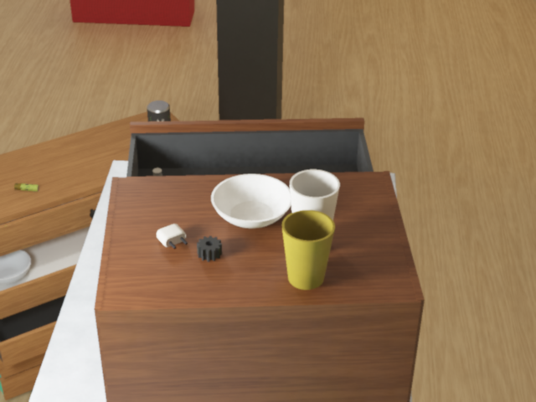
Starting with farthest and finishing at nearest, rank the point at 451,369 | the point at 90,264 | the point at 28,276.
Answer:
the point at 451,369, the point at 28,276, the point at 90,264

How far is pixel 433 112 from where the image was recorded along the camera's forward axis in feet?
13.224

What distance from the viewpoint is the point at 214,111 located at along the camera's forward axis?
4.017 meters

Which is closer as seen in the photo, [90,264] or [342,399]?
[342,399]

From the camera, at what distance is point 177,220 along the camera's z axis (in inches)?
57.77

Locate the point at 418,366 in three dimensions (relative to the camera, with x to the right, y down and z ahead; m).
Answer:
(0.447, 0.492, 2.851)

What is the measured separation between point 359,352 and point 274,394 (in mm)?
148

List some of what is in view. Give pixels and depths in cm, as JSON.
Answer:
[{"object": "plug", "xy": [172, 235], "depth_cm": 140.8}, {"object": "bowl", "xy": [251, 200], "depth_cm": 150.4}]

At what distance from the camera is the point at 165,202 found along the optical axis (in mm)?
1505

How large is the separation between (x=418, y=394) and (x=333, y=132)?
127.2 centimetres

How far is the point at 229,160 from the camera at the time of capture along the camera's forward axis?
5.768 ft

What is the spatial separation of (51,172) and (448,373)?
1292 mm

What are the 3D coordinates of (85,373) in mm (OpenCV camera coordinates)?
(-315, 297, 1651)

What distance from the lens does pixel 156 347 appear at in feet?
4.428

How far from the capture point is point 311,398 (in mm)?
1429

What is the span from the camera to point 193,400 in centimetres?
141.9

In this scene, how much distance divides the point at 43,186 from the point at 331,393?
4.766 ft

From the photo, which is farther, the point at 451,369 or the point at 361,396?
the point at 451,369
